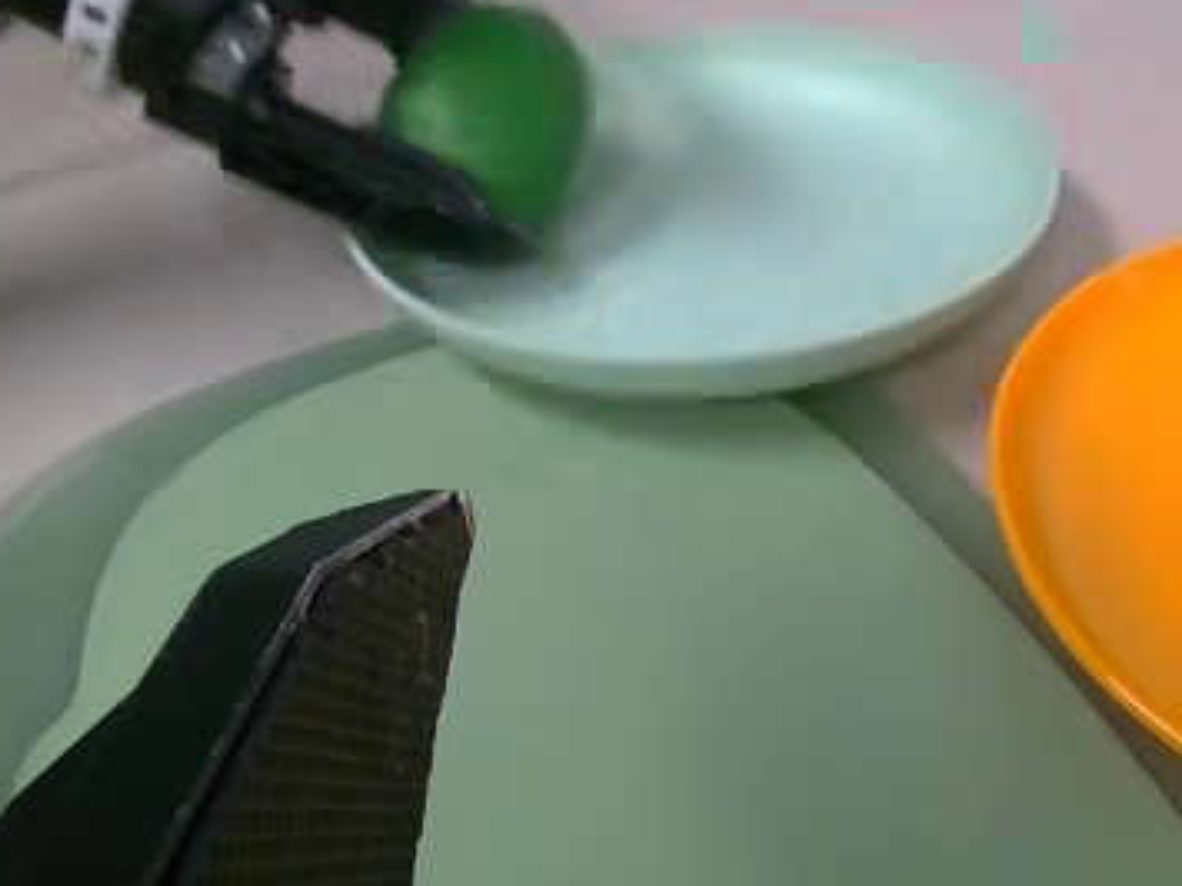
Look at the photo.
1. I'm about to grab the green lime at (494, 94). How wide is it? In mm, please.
50 millimetres
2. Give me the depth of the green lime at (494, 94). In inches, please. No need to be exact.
13 inches
